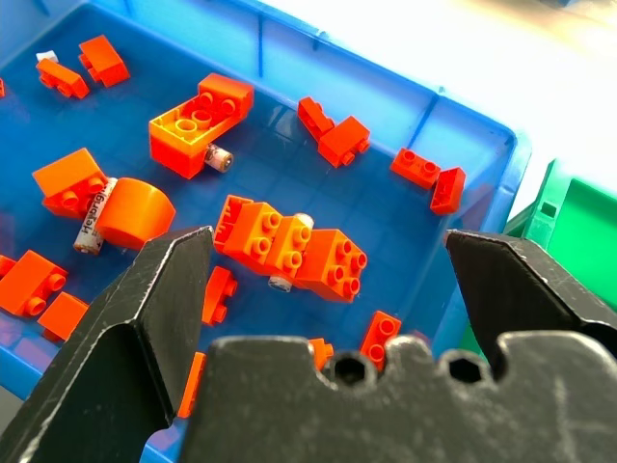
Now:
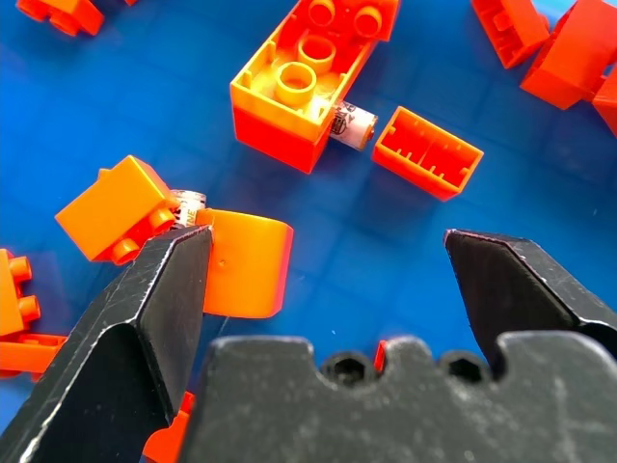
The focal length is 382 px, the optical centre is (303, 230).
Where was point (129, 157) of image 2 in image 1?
[84, 149]
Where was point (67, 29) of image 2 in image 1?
[66, 92]
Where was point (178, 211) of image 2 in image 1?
[105, 187]
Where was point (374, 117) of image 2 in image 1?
[230, 154]
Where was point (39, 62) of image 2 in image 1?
[42, 107]
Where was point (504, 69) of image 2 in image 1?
[310, 145]
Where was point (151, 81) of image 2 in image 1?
[108, 125]
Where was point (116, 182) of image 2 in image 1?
[72, 159]
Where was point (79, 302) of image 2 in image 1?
[26, 236]
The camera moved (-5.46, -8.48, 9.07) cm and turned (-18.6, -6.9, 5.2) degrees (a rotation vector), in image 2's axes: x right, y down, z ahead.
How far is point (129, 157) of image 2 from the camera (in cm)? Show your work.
In image 1: (84, 149)
Lens distortion: small
Without the rotation = (84, 149) rotated by (18.6, 6.9, -5.2) degrees = (107, 36)
Shift in y = 36 - 157 = -121 px
Pixels from centre = 36 - 230 = -194 px
Depth = (focal length * move down - pixels from centre * move ahead) / shift = (382 * (-8.48) - (-194) * 9.07) / (-121) = (-3239.36 - (-1759.58)) / (-121) = -1479.78 / (-121) = 12.2 cm
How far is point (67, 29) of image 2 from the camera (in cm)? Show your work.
In image 1: (66, 92)
Lens distortion: small
Without the rotation = (66, 92) rotated by (18.6, 6.9, -5.2) degrees = (72, -31)
Shift in y = -31 - 29 = -60 px
Pixels from centre = -31 - 230 = -261 px
Depth = (focal length * move down - pixels from centre * move ahead) / shift = (382 * (-8.48) - (-261) * 9.07) / (-60) = (-3239.36 - (-2367.27)) / (-60) = -872.09 / (-60) = 14.5 cm
